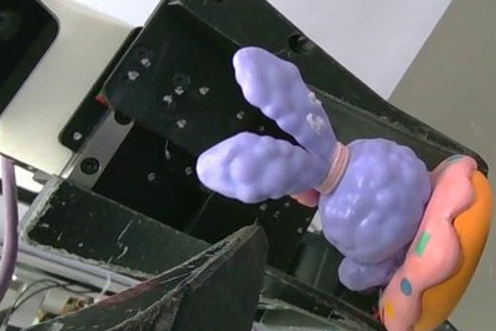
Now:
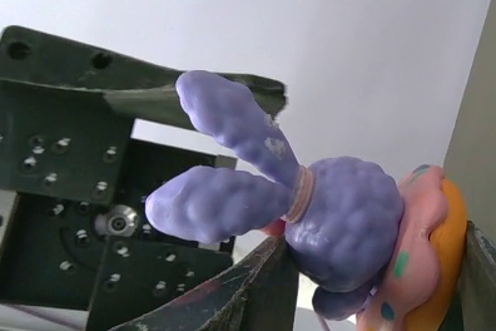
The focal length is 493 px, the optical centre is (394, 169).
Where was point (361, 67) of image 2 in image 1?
[313, 14]
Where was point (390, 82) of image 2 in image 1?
[337, 39]
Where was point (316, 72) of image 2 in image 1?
hidden
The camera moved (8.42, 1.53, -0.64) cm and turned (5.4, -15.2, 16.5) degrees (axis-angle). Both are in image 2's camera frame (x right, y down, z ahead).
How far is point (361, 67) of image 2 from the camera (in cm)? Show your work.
Match in image 1: (313, 14)
Lens distortion: small
With the camera's turn undone = (313, 14) rotated by (-5.4, 15.2, -16.5) degrees = (411, 75)
Disparity in x = 411 - 361 = 50 px
Pixels from centre = 411 - 394 = 17 px
Depth = (focal length * move right - pixels from centre * move ahead) / disparity = (493 * 8.42 - 17 * (-0.64)) / 50 = (4151.06 - (-10.88)) / 50 = 4161.94 / 50 = 83.2 cm
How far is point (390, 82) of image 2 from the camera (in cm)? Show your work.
Match in image 1: (337, 39)
Lens distortion: small
With the camera's turn undone = (337, 39) rotated by (-5.4, 15.2, -16.5) degrees = (439, 90)
Disparity in x = 439 - 390 = 49 px
Pixels from centre = 439 - 394 = 45 px
Depth = (focal length * move right - pixels from centre * move ahead) / disparity = (493 * 8.42 - 45 * (-0.64)) / 49 = (4151.06 - (-28.8)) / 49 = 4179.86 / 49 = 85.3 cm
